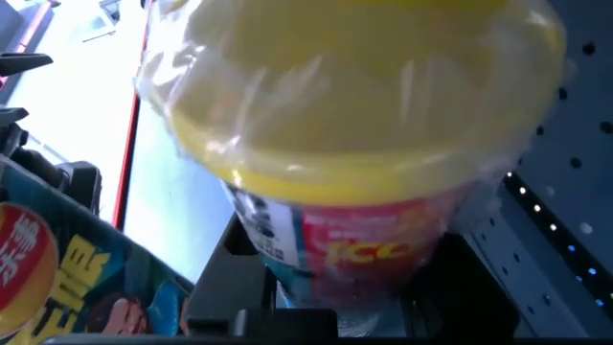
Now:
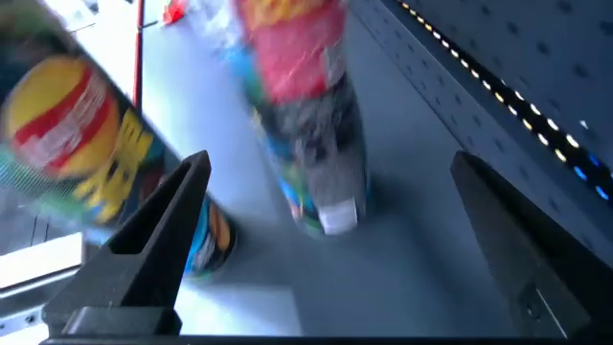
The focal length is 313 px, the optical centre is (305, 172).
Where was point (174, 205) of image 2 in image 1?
on the gripper
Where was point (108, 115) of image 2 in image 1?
[43, 255]
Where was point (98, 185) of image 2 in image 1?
[21, 344]
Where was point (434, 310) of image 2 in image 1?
out of view
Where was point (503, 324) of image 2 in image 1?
out of view
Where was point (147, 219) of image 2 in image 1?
on the gripper
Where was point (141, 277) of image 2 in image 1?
on the gripper
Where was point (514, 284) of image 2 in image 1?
on the gripper
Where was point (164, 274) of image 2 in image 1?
on the gripper
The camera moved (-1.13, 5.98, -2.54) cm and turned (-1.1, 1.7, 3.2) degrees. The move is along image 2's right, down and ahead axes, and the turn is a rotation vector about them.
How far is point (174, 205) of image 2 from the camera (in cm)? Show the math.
Match in image 1: it moves with the camera, so can't triangulate
Depth by eye ≈ 9.2 cm
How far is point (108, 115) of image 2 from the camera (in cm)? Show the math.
Match in image 1: (43, 255)
Lens distortion: small
Corrected for the turn = (43, 255) rotated by (1.1, -1.7, -3.2) degrees = (33, 266)
Shift in y = 266 - 115 = 151 px
Pixels from centre = 266 - 172 = 94 px
Depth = (focal length · move down - pixels from centre · move ahead) / shift = (313 · 5.98 - 94 · (-2.54)) / 151 = (1871.74 - (-238.76)) / 151 = 2110.5 / 151 = 14.0 cm
